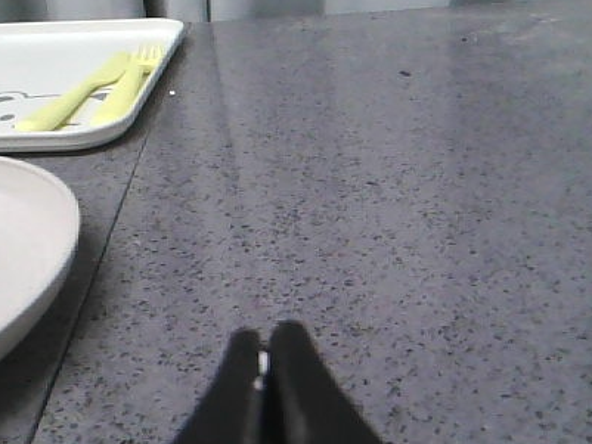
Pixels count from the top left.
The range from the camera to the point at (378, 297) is 11.0 in.
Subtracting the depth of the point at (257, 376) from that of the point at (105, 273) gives 8.0 in.
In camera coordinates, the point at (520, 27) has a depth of 24.3 in.
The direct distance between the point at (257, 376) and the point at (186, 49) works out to 21.2 in.
